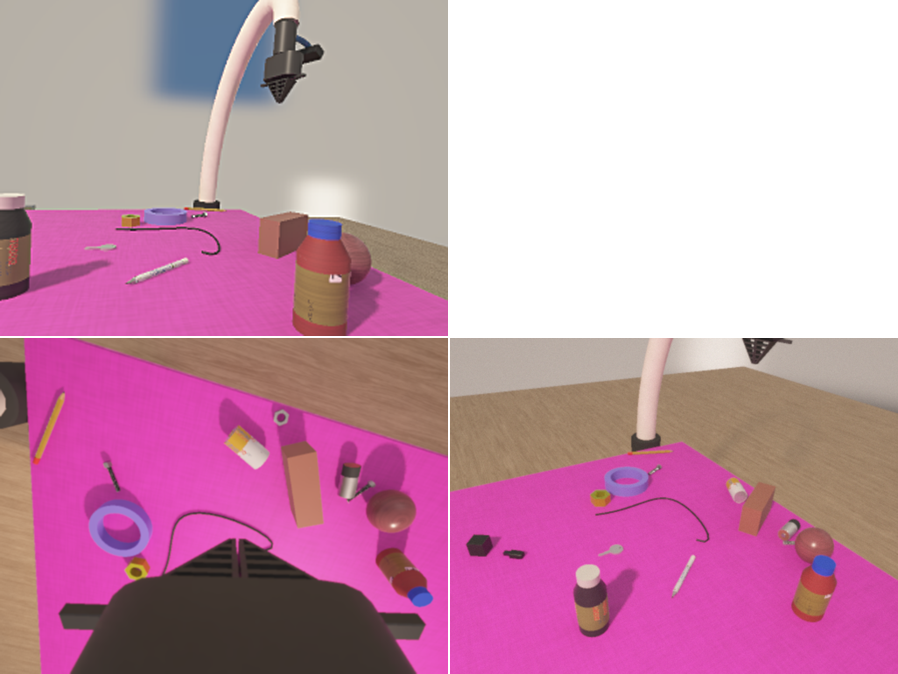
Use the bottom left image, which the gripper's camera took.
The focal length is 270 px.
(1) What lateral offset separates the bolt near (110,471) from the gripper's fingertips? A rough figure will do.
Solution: Best guess: 196 mm left.
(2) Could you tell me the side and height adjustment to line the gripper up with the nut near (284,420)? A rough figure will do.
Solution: Go 73 mm right and 28 mm up.
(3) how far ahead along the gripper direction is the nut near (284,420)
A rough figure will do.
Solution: 282 mm along the approach axis.
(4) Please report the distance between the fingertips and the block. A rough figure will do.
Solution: Looks like 256 mm.
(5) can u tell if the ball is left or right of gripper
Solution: Right, as far as I can tell.
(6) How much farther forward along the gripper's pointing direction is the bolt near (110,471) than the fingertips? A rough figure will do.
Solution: Still 289 mm.
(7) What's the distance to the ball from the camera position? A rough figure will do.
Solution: Around 385 mm.
